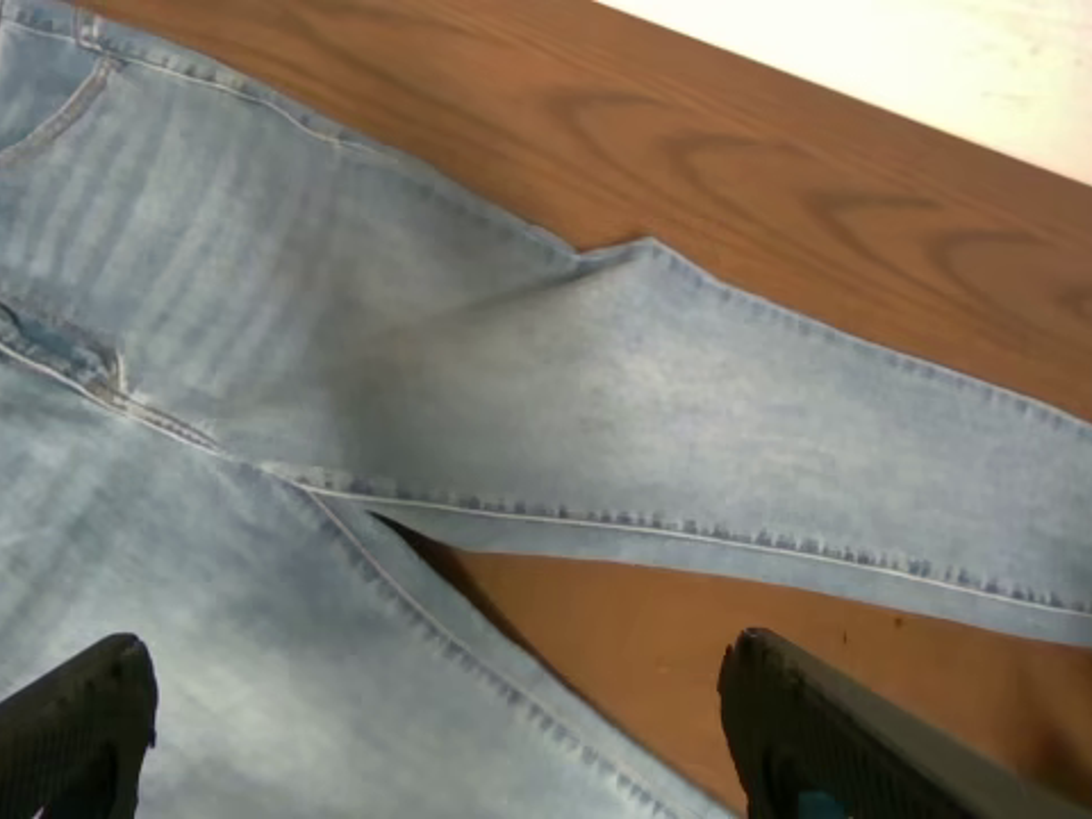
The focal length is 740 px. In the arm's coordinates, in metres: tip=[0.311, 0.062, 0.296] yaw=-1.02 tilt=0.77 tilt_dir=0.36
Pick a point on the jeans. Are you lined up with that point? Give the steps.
Jeans: pixel (162, 271)
Spot straight below the gripper: (332, 643)
Gap right in the picture: about -0.108 m
Gap up in the picture: about 0.202 m
Picture right, in the arm's axes = (cos(yaw), sin(yaw)) = (cos(-1.02), sin(-1.02)) = (0.523, -0.852)
Picture up, in the arm's axes = (-sin(yaw), cos(yaw)) = (0.852, 0.523)
Move = gap right * picture right + gap up * picture up = -0.108 * (0.523, -0.852) + 0.202 * (0.852, 0.523) = (0.116, 0.198) m
New position = tip + move = (0.311, 0.062) + (0.116, 0.198) = (0.427, 0.260) m
Length of the move = sqrt(0.116^2 + 0.198^2) = 0.229 m
Lined up (within 0.02 m)? 0.229 >= 0.02, so no
